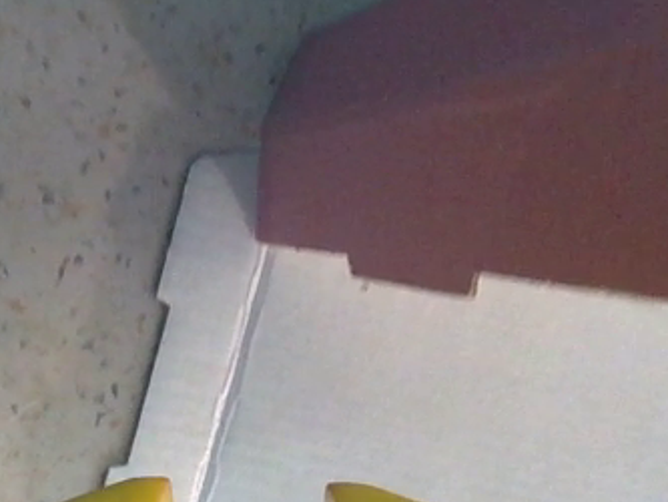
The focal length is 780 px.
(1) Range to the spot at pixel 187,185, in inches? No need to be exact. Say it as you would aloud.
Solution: Seven inches
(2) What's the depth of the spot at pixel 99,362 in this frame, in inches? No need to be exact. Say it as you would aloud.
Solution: Seven inches
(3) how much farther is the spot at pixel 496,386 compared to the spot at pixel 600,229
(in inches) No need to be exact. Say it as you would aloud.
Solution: Five inches
